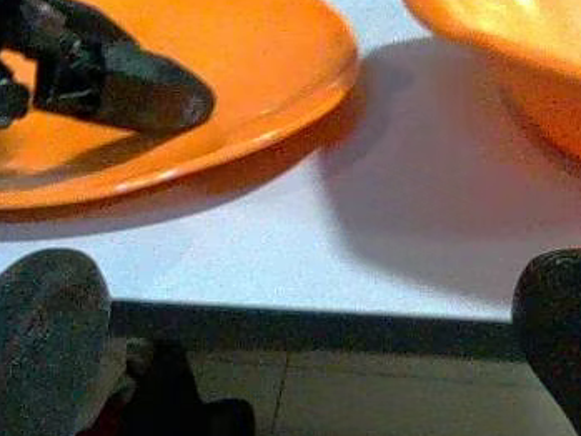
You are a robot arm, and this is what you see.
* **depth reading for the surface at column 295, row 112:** 236 millimeters
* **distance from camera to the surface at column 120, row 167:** 230 millimeters
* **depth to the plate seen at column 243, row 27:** 322 millimeters
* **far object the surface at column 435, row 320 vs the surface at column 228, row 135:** the surface at column 228, row 135
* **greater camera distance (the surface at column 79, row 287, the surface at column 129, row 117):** the surface at column 129, row 117
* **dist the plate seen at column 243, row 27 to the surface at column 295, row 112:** 104 millimeters
